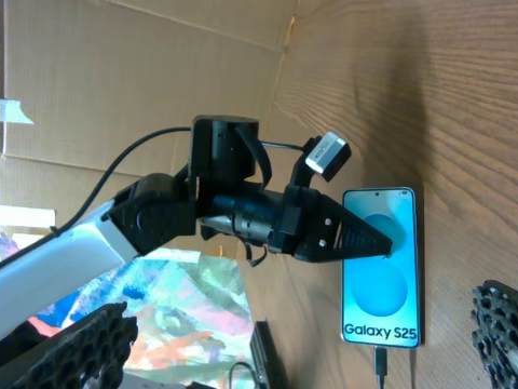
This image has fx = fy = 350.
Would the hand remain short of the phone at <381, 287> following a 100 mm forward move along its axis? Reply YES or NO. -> YES.
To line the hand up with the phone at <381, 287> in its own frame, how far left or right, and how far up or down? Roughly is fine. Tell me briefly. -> Move 87 mm to the right and 149 mm down.
